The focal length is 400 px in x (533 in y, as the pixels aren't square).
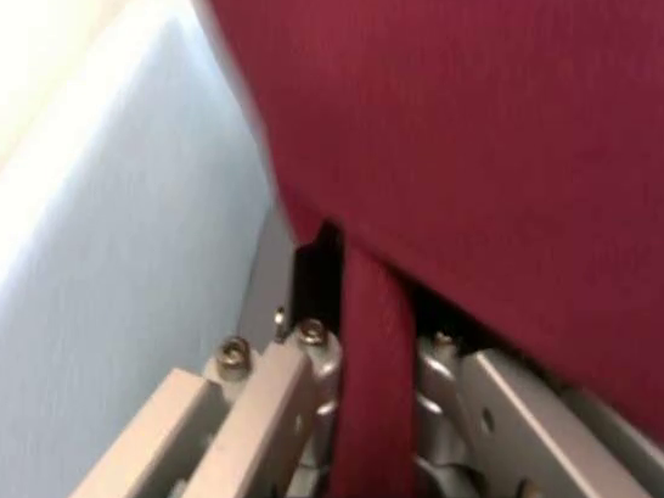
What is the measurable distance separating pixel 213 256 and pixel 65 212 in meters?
0.269

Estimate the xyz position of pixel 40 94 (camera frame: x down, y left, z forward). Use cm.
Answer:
(-17.1, 43.1, 55.8)

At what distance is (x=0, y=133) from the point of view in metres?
0.506

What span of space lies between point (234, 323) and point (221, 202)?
0.173 metres

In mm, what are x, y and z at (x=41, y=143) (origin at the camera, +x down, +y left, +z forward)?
(-104, 382, 498)

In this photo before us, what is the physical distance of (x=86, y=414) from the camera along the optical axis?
467 millimetres

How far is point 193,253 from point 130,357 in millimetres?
172

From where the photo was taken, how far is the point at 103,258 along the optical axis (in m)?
0.505

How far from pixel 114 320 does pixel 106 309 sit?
1.8 cm

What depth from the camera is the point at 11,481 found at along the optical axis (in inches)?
15.28

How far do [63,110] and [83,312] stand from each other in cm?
21.7

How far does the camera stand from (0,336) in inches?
15.53

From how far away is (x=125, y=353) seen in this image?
524 mm

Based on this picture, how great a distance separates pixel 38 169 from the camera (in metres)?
0.469

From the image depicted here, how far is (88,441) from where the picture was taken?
18.33 inches

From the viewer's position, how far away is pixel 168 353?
0.592 meters

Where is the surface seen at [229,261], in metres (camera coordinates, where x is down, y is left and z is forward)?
(0.018, 0.198, 0.746)

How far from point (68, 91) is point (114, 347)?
0.288 meters
